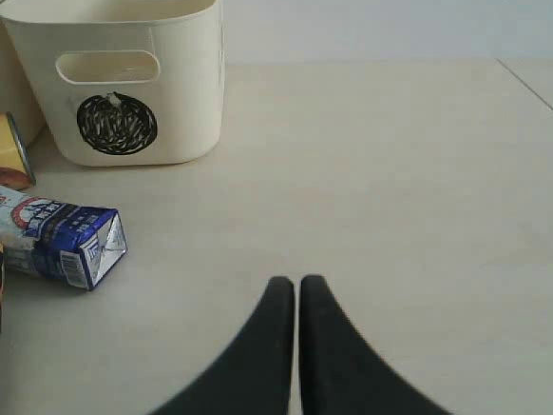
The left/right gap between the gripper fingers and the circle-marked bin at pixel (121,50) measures 5.6 in to the left.
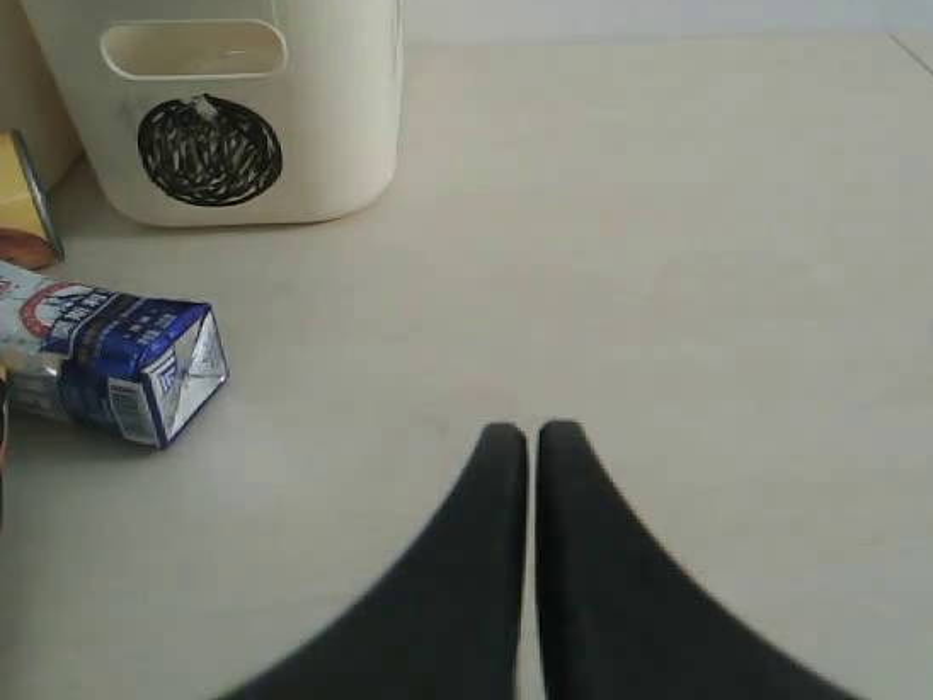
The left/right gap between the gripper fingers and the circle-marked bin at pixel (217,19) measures 5.6 in to the left.
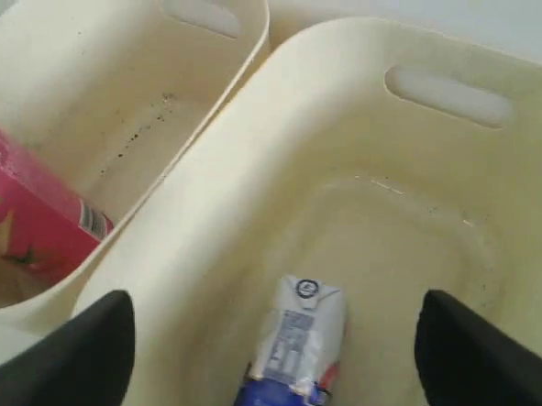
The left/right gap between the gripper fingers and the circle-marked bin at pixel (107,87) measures 5.6 in to the left.
